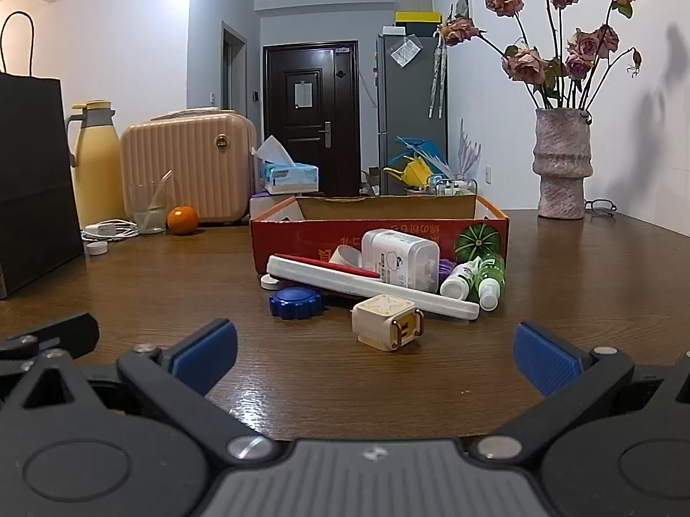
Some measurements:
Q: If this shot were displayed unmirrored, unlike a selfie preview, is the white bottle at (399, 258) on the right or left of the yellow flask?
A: right
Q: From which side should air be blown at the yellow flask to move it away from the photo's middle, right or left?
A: right
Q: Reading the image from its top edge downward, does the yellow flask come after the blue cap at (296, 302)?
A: no
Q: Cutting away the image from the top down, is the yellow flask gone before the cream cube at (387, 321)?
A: yes
